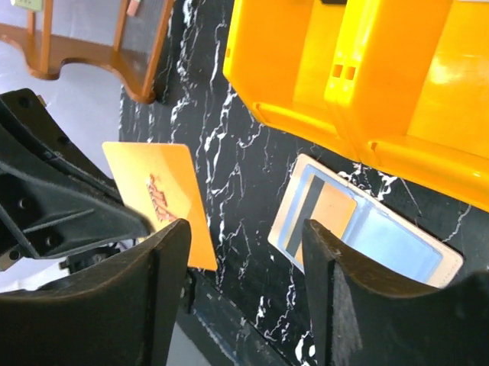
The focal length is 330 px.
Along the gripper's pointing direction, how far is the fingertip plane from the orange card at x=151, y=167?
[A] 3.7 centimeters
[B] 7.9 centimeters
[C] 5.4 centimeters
A
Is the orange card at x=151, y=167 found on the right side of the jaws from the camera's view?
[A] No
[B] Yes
A
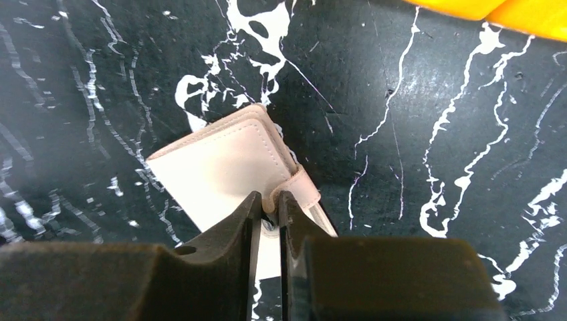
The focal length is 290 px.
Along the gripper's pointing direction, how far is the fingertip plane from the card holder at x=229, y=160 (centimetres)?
1.8 centimeters
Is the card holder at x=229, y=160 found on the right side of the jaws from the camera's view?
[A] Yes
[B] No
B
